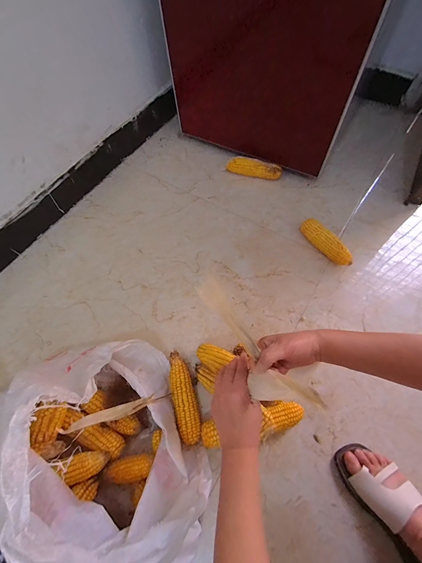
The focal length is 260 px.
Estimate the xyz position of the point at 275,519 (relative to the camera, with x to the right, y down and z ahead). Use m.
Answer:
(0.119, 0.442, 0.475)

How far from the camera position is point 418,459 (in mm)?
513

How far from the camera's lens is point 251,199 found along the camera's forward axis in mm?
829

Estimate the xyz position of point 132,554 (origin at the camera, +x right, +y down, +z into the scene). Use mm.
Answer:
(-104, 360, 338)

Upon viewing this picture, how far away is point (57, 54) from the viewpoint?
0.666 meters

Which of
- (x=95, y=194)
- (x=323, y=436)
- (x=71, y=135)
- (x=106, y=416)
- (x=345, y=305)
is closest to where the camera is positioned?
(x=106, y=416)

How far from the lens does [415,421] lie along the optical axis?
562 millimetres

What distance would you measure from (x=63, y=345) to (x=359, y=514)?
2.374ft

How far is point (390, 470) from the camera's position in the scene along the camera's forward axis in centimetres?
48.1

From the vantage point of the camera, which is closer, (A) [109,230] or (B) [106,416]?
(B) [106,416]

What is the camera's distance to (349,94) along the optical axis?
1.944ft

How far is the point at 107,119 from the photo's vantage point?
0.838 m

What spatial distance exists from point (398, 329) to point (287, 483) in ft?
1.453

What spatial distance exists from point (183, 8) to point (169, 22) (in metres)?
0.048

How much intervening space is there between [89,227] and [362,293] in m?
0.824

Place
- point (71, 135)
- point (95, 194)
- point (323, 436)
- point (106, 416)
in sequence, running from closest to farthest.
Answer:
1. point (106, 416)
2. point (323, 436)
3. point (71, 135)
4. point (95, 194)

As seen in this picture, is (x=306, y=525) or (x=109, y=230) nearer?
(x=306, y=525)

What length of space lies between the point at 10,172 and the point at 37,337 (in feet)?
1.425

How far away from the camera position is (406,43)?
33.15 inches

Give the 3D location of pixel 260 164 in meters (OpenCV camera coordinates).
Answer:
(0.161, -0.383, 0.839)

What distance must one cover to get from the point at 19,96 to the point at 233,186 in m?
0.609

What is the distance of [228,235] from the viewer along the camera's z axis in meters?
0.774

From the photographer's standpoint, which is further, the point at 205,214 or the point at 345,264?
the point at 205,214
